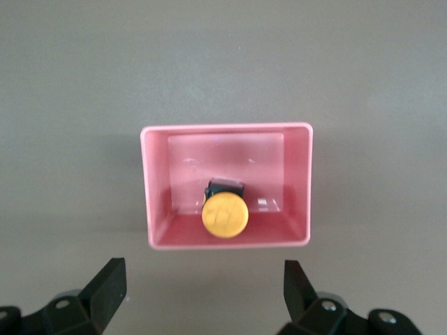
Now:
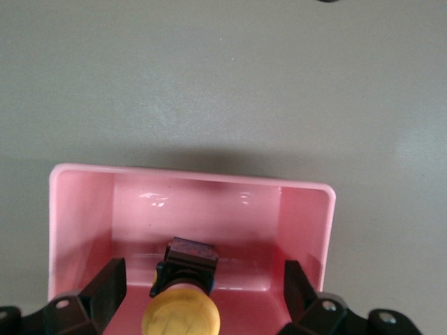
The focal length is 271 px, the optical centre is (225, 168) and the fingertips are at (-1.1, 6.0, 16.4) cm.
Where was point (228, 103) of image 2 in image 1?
[239, 80]
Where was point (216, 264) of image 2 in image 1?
[242, 187]
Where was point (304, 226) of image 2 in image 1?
[297, 156]
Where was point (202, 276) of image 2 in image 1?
[235, 191]
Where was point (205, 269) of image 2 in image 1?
[236, 190]
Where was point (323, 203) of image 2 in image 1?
[305, 136]
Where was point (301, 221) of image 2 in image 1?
[295, 154]
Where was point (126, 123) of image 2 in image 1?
[171, 102]
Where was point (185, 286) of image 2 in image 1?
[224, 193]
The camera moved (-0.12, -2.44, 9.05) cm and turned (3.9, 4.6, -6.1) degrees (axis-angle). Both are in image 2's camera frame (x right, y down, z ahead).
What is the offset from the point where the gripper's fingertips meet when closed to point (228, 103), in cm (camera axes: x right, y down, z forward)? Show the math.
Match in image 1: (239, 80)
Lens distortion: small
With the camera's turn undone = (239, 80) rotated by (-3.9, -4.6, 6.1) degrees = (225, 101)
Shift in x = 225 - 228 = -3 px, too small to triangulate
Depth ≈ 20.1 cm
Right of the camera = (x - centre x) × depth / focal length = (228 - 225) × 20.1 / 271 = 0.2 cm
Down from the camera = (y - centre y) × depth / focal length = (103 - 168) × 20.1 / 271 = -4.8 cm
Offset = (right, down, depth) - fingertips = (0.2, -4.8, 20.1) - (-1.1, 6.0, 16.4) = (1.3, -10.8, 3.7) cm
Between the fingers? no
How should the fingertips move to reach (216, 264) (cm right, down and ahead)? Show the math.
Match in image 1: (242, 187)
Lens distortion: small
With the camera's turn undone = (242, 187) rotated by (-3.9, -4.6, 6.1) degrees = (217, 206)
Shift in y = 206 - 264 = -58 px
Pixels from centre = 206 - 168 = 38 px
Depth = (focal length × move down - pixels from centre × move ahead) / shift = (271 × (-2.44) - 38 × 9.05) / (-58) = (-661.24 - 343.9) / (-58) = -1005.14 / (-58) = 17.3 cm
Right of the camera = (x - centre x) × depth / focal length = (216 - 225) × 17.3 / 271 = -0.6 cm
Down from the camera = (y - centre y) × depth / focal length = (264 - 168) × 17.3 / 271 = 6.1 cm
Offset = (right, down, depth) - fingertips = (-0.6, 6.1, 17.3) - (-1.1, 6.0, 16.4) = (0.5, 0.1, 0.9) cm
Between the fingers? maybe
